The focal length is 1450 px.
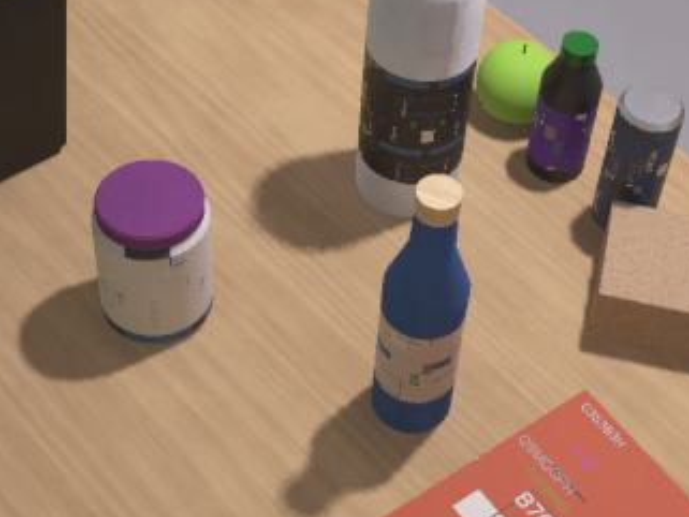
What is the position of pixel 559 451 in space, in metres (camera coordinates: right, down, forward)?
(0.154, 0.139, 1.044)

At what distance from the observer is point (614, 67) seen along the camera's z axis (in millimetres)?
2650

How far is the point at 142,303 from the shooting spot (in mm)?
1071

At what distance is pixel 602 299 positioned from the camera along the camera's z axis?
3.601 feet

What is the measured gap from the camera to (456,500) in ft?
3.332

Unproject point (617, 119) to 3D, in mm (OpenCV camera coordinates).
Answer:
(213, -109, 1123)

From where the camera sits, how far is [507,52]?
124.4 centimetres

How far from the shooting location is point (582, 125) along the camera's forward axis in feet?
3.900

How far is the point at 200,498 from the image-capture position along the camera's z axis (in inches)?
40.63

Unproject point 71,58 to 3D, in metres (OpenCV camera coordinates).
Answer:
(-0.244, -0.179, 1.311)

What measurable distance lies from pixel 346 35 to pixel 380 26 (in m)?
0.283

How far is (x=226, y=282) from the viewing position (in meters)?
1.156

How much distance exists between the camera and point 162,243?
1026 millimetres
